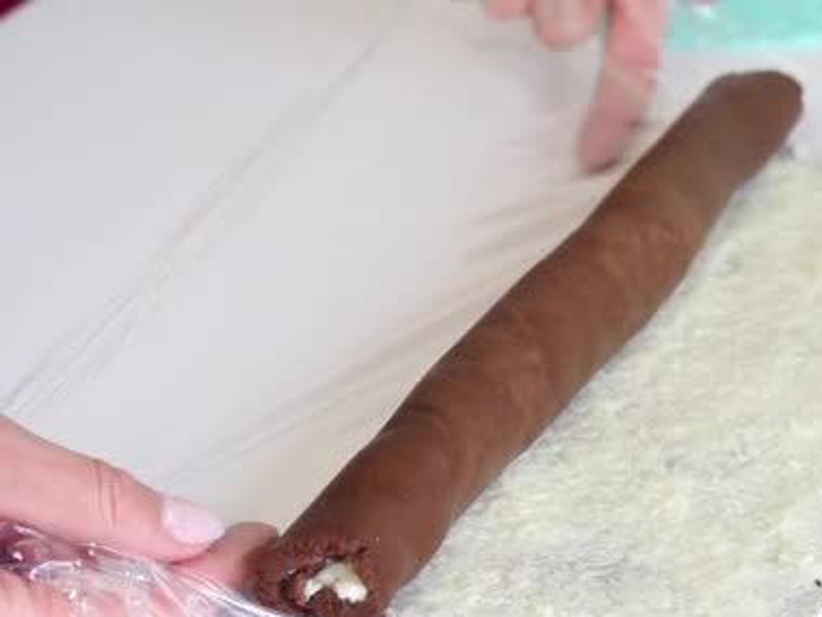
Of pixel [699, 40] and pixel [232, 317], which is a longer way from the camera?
pixel [699, 40]

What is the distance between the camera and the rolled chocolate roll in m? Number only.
0.933

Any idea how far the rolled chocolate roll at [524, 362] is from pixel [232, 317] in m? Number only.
0.135

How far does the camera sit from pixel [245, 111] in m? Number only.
1.152

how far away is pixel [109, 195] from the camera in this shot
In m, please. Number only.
1.099

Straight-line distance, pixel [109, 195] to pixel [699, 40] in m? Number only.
0.243

